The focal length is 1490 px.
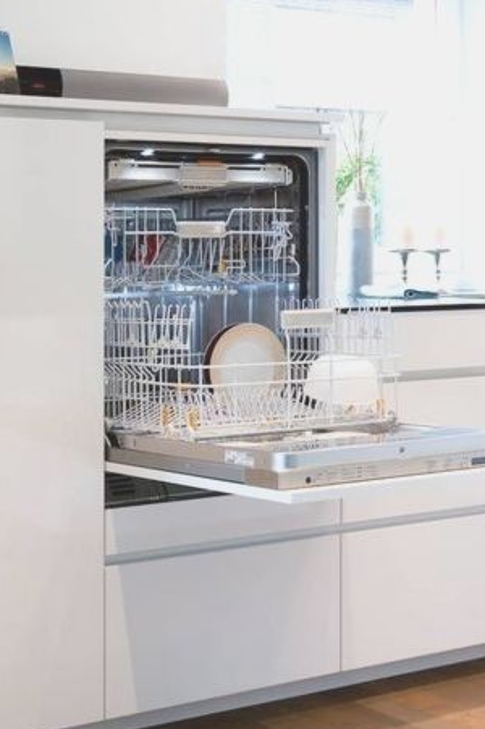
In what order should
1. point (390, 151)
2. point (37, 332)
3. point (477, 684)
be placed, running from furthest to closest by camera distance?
point (390, 151), point (477, 684), point (37, 332)

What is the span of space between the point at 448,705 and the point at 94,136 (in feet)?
5.33

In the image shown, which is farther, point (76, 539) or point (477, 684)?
point (477, 684)

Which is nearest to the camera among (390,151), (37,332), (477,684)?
(37,332)

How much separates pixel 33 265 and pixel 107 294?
262 mm

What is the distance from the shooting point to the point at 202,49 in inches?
157

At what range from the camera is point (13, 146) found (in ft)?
9.88

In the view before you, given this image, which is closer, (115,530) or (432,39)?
(115,530)

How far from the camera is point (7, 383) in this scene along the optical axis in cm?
303

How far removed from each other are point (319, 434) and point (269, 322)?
543 millimetres

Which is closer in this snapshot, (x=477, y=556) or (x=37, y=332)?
(x=37, y=332)

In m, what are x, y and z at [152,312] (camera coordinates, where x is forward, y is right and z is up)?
(3.29, -0.20, 0.11)

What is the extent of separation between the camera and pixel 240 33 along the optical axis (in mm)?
4418

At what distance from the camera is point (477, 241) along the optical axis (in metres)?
4.89

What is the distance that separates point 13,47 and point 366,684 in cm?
184

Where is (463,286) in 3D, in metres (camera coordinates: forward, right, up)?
(4.89, 0.72, 0.25)

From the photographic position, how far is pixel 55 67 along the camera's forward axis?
3.77 m

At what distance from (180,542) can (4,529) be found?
0.44 metres

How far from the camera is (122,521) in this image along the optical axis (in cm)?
321

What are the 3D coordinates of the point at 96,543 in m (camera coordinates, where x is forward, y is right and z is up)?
(3.17, -0.31, -0.38)

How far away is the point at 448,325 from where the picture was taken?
12.2 ft

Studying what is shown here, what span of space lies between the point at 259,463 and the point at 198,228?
29.5 inches

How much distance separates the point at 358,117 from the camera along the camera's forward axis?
15.5 ft
